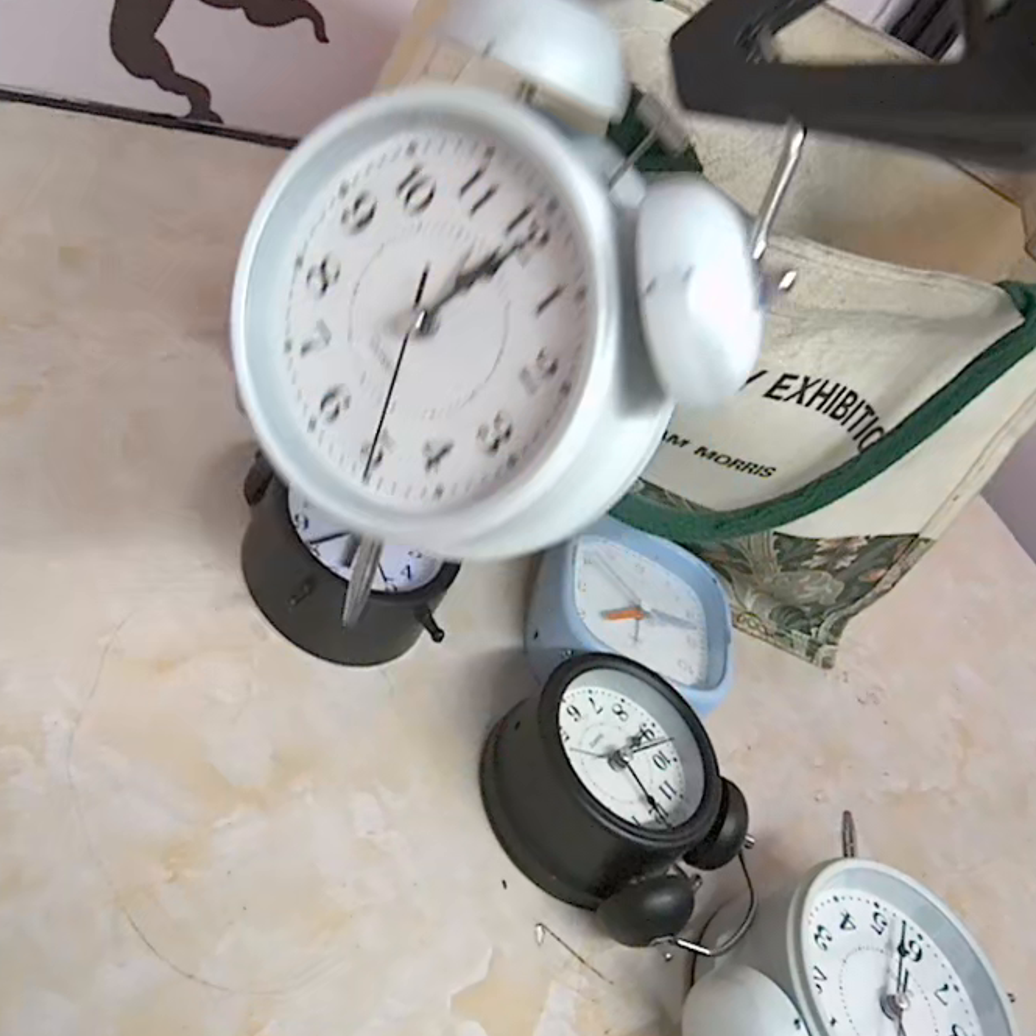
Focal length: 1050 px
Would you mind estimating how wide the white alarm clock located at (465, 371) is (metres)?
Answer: ~0.112 metres
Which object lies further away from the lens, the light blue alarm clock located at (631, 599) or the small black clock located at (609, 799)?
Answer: The light blue alarm clock
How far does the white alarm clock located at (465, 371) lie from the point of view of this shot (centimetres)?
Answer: ~25.6 centimetres
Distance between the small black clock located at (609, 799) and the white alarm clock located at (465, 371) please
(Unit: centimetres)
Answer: ~20.4 centimetres
